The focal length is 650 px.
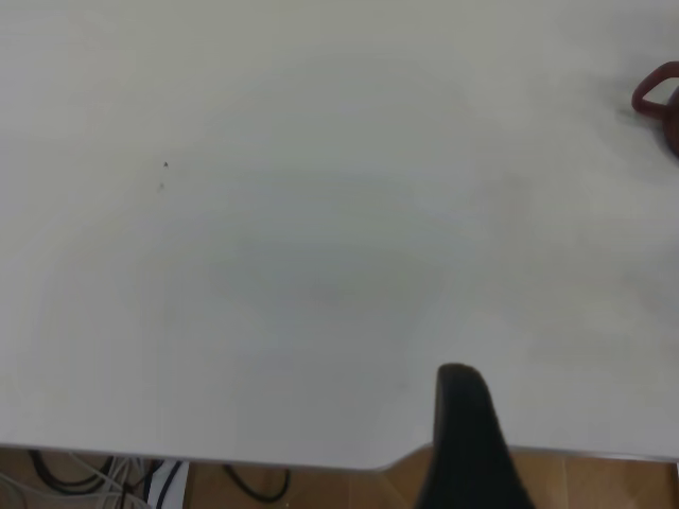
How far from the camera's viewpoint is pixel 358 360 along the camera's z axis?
1.547 ft

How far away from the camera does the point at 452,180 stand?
53.7 centimetres

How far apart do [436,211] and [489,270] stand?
0.210 ft

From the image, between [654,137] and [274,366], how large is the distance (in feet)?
1.247

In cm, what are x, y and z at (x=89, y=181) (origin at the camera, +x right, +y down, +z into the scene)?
(-19.9, -6.3, 50.8)

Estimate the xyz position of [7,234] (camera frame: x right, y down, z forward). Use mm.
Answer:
(-252, -20, 488)

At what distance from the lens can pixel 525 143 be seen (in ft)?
1.824

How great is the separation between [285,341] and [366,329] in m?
0.060

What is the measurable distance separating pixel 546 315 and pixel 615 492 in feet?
2.748

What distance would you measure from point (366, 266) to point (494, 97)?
20.2 centimetres

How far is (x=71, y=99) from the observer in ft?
1.757

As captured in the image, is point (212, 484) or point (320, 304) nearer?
point (320, 304)

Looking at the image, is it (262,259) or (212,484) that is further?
(212,484)

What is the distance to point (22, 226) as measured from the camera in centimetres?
49.1

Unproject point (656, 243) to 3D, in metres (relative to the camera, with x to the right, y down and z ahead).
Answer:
(0.249, -0.015, 0.529)

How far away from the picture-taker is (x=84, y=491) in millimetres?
1239

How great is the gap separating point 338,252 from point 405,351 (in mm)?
92

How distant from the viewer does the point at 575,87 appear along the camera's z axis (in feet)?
1.913

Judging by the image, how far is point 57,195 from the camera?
0.502 m

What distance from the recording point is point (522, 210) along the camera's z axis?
531 mm
